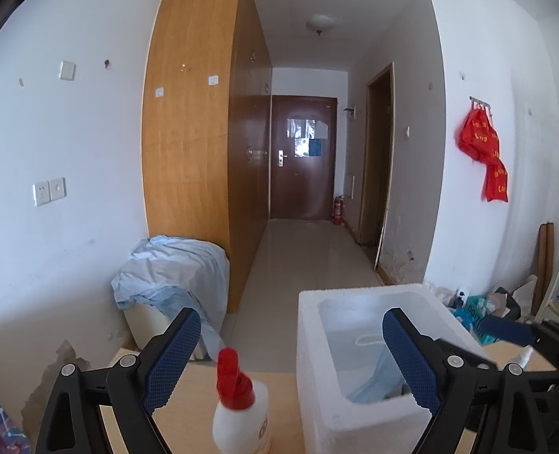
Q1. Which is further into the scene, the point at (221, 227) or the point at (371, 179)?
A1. the point at (371, 179)

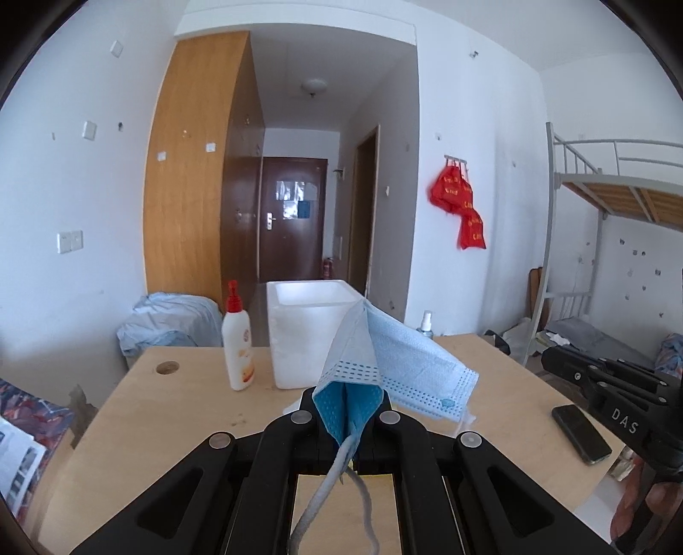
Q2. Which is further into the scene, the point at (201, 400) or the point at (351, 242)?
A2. the point at (351, 242)

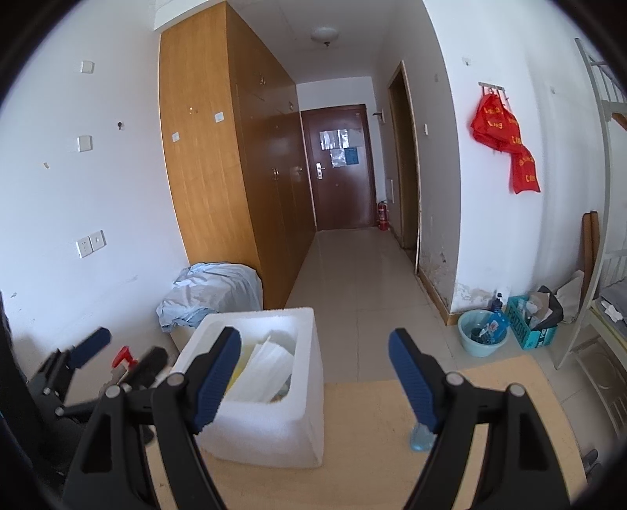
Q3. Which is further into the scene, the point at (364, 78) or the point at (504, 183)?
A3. the point at (364, 78)

